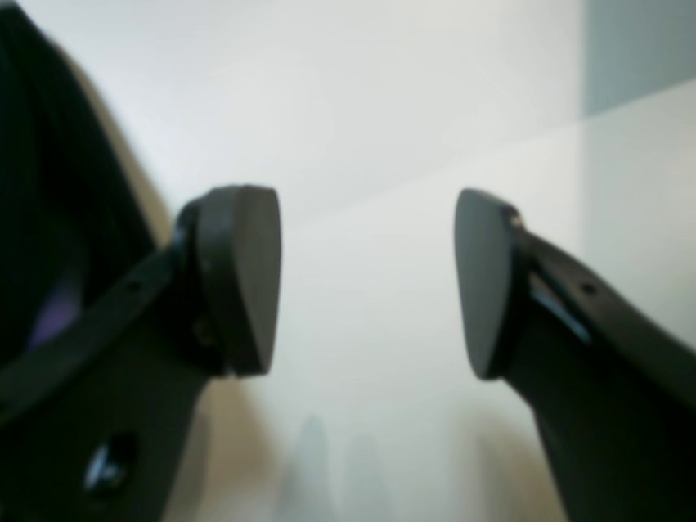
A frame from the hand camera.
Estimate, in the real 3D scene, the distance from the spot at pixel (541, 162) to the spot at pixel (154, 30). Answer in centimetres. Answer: They're about 22 centimetres apart.
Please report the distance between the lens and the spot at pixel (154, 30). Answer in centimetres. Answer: About 25 centimetres.
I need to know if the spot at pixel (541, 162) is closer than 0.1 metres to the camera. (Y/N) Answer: N
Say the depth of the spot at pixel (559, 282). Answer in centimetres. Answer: Maybe 8 centimetres.
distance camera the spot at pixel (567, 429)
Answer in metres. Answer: The camera is 0.07 metres from the spot at pixel (567, 429).
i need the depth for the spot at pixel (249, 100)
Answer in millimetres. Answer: The depth is 238 millimetres.
